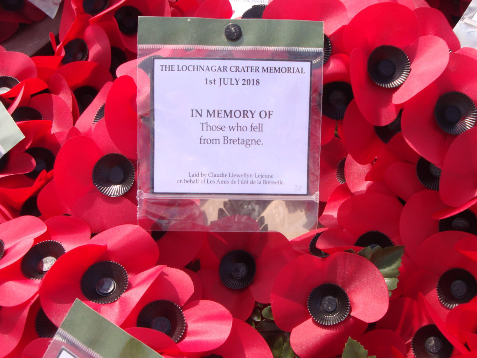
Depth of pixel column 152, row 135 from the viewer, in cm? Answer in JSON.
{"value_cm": 27.6}
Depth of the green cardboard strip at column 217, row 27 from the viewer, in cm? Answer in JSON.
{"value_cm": 27.4}
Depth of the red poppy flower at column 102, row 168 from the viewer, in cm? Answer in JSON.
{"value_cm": 29.2}
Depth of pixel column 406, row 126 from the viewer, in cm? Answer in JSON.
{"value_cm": 27.4}
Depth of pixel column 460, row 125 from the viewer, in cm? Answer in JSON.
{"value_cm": 27.7}
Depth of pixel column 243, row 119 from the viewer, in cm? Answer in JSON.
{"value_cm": 27.6}
